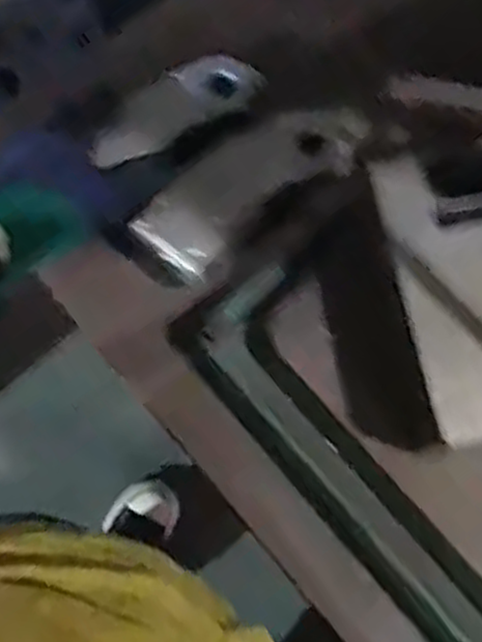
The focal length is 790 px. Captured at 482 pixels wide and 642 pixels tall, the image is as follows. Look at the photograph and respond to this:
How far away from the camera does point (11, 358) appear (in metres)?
1.366

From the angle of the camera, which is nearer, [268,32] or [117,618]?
[117,618]

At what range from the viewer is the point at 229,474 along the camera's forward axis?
0.646m

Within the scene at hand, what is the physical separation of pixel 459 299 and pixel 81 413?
38.84 inches

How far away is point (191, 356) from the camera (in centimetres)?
60.7

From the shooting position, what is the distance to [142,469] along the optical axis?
1.380 metres

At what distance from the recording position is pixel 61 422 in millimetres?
1378

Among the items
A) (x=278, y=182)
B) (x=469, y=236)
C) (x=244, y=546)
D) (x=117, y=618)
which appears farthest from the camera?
(x=244, y=546)

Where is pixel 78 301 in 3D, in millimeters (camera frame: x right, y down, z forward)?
(-124, -17, 610)

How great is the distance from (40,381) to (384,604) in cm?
87.7

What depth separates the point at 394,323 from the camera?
61.1 centimetres

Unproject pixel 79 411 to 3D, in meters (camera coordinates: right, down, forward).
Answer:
(-0.273, 0.145, 1.383)

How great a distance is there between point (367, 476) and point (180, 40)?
0.413 metres

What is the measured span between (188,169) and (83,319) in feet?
0.460

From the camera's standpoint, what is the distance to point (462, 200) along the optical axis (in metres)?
0.499

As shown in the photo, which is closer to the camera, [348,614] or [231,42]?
[348,614]

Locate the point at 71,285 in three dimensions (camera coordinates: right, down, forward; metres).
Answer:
(-0.129, -0.030, 0.607)

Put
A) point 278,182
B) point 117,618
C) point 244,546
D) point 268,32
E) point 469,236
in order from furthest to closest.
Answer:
1. point 244,546
2. point 268,32
3. point 278,182
4. point 469,236
5. point 117,618

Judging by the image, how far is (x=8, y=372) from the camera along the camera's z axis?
1.368 metres

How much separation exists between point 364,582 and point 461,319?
23.9 centimetres

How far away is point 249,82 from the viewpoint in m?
0.642

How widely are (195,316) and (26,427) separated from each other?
0.856 m
